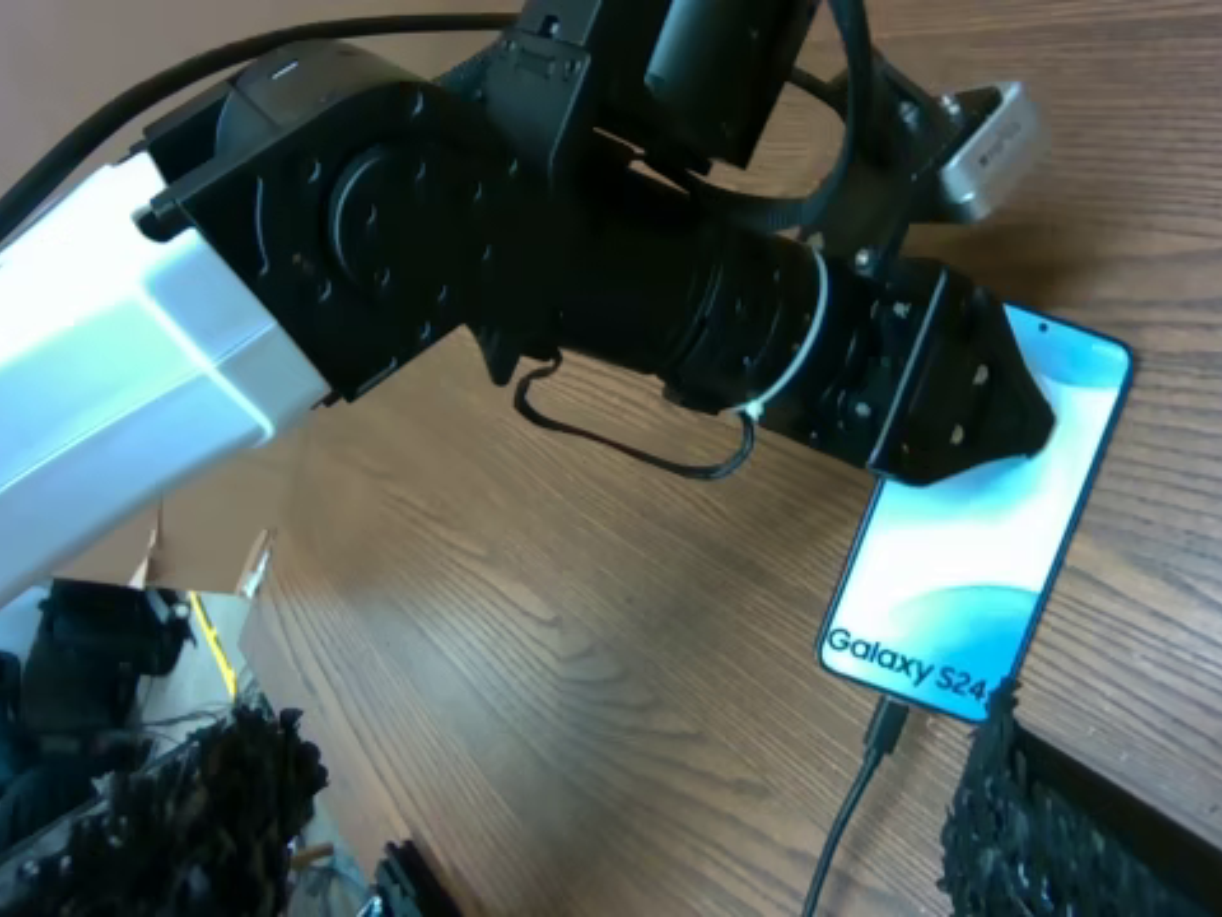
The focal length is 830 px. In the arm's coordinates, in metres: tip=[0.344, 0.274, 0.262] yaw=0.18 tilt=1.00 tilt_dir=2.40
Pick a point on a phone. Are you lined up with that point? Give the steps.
Phone: at (963, 536)
Going straight down, the gripper lands at: (1171, 735)
Error right in the picture ≈ -0.058 m
Error up in the picture ≈ 0.076 m
Picture right, in the arm's axes = (cos(yaw), sin(yaw)) = (cos(0.18), sin(0.18)) = (0.984, 0.179)
Picture up, in the arm's axes = (-sin(yaw), cos(yaw)) = (-0.179, 0.984)
Move = error right × picture right + error up × picture up = -0.058 × (0.984, 0.179) + 0.076 × (-0.179, 0.984) = (-0.071, 0.064) m
Goal = tip + move = (0.344, 0.274) + (-0.071, 0.064) = (0.273, 0.338) m
Distance to move = √((-0.071)² + 0.064²) = 0.096 m
Lined up (within 0.02 m)? 0.096 ≥ 0.02, so no
